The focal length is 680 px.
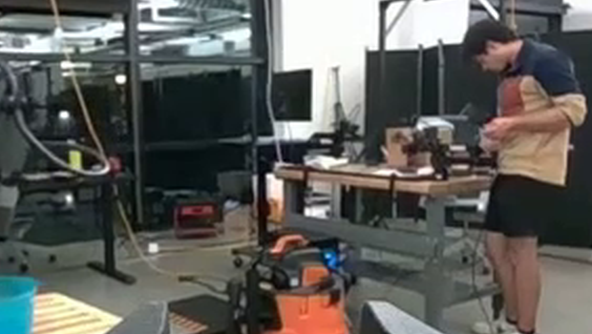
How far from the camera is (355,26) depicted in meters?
5.56

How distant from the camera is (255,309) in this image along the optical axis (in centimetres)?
319.1

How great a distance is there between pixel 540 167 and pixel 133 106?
2.95 metres

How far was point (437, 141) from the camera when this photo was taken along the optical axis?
3555mm

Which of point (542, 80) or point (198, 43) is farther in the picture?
point (198, 43)

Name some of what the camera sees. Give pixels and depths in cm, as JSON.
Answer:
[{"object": "person", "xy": [519, 164], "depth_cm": 311.1}]

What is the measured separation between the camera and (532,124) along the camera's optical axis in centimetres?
302.5

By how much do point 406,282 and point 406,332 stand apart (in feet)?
12.66

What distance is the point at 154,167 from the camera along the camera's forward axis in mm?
5014

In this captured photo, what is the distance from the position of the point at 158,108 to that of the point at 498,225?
2723 millimetres

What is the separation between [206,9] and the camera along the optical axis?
5284 millimetres

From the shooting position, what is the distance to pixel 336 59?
5579 millimetres

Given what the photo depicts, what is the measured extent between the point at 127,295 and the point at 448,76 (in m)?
2.48

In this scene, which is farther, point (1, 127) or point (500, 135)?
point (500, 135)

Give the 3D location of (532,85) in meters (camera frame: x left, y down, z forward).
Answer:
(-0.990, -0.340, 3.085)

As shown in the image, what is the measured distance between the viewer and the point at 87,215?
15.722ft

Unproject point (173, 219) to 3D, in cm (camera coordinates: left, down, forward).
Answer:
(93.9, 39.9, 512.7)

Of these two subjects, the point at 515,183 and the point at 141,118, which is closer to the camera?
the point at 515,183
